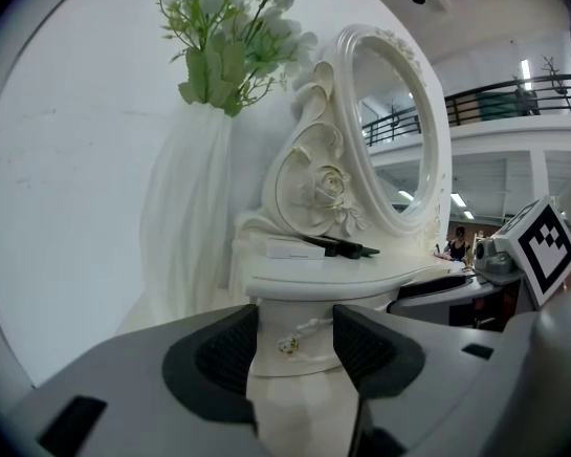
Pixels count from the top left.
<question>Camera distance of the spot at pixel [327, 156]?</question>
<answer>Approx. 23.6 centimeters.</answer>
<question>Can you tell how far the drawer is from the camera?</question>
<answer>Approx. 9.7 centimeters.</answer>
